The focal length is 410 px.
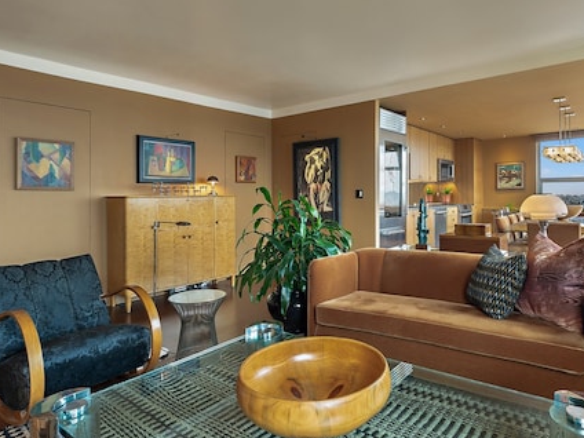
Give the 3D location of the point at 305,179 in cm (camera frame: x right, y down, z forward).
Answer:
(21, -61, 649)

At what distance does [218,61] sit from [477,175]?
7.31m

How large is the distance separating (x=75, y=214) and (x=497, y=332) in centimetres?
425

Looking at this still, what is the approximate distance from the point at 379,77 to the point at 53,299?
4339 mm

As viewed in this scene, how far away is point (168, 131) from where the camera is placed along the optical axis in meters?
5.42

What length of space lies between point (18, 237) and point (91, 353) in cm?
246

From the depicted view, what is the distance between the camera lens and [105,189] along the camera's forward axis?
15.7ft

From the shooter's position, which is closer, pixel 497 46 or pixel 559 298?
pixel 559 298

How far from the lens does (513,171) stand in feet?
31.4

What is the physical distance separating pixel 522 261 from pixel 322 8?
2.40 meters

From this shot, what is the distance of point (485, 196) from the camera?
392 inches

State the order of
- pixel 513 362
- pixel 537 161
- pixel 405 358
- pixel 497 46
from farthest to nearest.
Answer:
pixel 537 161 → pixel 497 46 → pixel 405 358 → pixel 513 362

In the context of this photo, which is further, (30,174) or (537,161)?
(537,161)

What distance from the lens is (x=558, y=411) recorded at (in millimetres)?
1060

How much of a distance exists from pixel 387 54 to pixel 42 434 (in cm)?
431

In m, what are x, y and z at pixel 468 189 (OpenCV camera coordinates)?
(4.10, -0.67, 9.52)

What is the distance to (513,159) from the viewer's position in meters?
9.57

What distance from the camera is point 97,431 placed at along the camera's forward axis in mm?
1280

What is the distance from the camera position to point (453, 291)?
108 inches

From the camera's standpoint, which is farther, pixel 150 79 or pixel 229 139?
pixel 229 139

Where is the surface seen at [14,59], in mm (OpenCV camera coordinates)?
(-2708, -1547, 4083)

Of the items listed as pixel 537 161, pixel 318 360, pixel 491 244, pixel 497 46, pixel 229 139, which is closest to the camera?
pixel 318 360

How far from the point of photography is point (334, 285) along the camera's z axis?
292cm
